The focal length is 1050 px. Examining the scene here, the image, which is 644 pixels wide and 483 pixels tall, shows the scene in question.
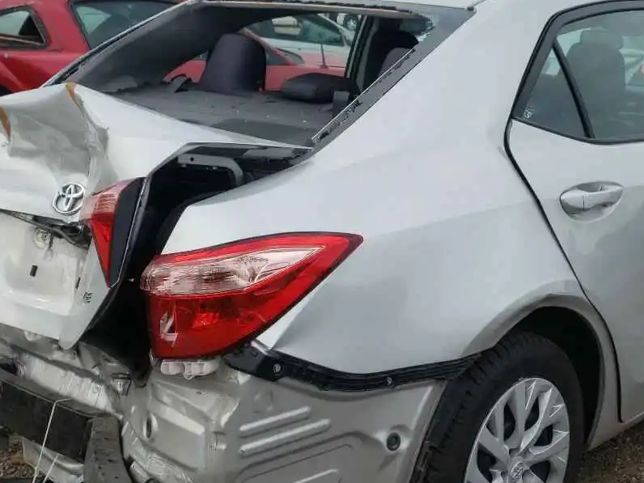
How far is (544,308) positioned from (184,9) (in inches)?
68.0

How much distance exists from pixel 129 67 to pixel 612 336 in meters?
1.83

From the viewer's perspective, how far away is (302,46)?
5.12 meters

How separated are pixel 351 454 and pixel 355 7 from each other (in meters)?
1.37

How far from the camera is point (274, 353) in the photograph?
215cm

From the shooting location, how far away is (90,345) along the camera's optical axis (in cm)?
234

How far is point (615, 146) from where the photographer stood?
297 cm

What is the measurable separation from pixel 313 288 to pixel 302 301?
4 cm

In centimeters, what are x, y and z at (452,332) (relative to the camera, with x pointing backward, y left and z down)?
(-239, -30, 21)

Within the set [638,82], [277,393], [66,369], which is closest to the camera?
[277,393]

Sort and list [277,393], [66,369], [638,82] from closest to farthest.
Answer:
[277,393] → [66,369] → [638,82]

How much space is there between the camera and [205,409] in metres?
2.21

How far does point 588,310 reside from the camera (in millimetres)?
2766

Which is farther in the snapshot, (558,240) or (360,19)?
(360,19)

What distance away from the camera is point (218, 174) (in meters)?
2.33

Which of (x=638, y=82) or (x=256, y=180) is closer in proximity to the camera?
(x=256, y=180)

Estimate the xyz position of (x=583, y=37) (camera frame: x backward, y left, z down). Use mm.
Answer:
(-3073, -778, -607)

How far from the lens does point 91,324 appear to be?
89.5 inches

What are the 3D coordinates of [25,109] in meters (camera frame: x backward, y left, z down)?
(-2.61, 0.71, -0.32)

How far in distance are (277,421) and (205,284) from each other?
0.32 m

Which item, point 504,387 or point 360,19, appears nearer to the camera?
point 504,387

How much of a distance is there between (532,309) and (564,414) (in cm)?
41

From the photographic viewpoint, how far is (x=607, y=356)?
2.90 meters
